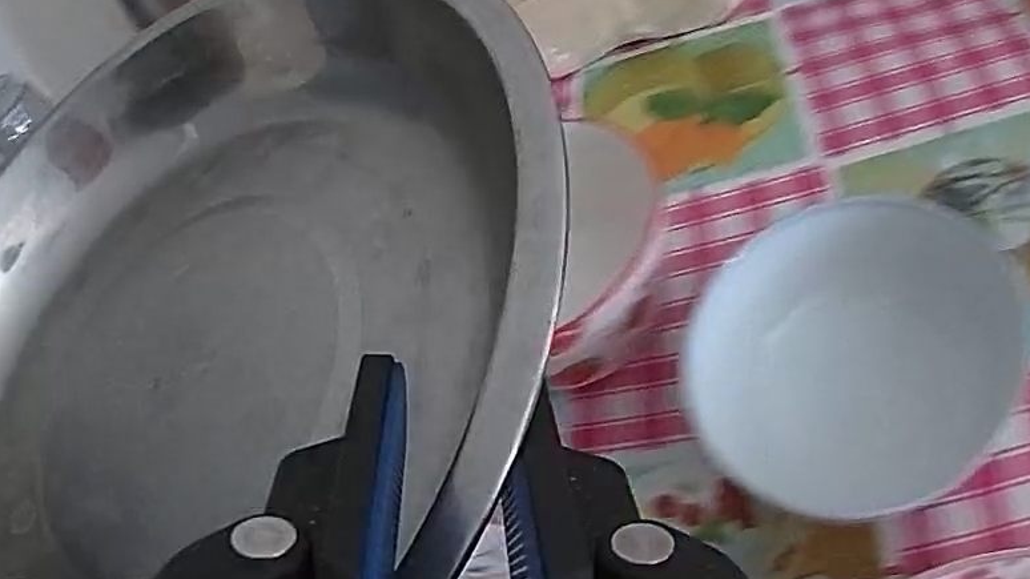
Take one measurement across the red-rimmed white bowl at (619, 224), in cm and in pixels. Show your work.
Physical span ≈ 9.8 cm
Edges: (600, 375), (618, 130)
Span in pixels = sqrt((618 - 600)^2 + (375 - 130)^2) = 246 px
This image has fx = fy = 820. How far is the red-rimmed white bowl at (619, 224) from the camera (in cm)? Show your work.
Distance from the camera = focal length * physical span / span in pixels = 820 * 9.8 / 246 = 32.7 cm
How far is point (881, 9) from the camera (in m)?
0.384
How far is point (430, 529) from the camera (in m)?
0.098
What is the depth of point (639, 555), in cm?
7.5
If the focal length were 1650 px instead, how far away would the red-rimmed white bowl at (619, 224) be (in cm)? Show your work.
Distance from the camera = focal length * physical span / span in pixels = 1650 * 9.8 / 246 = 65.7 cm
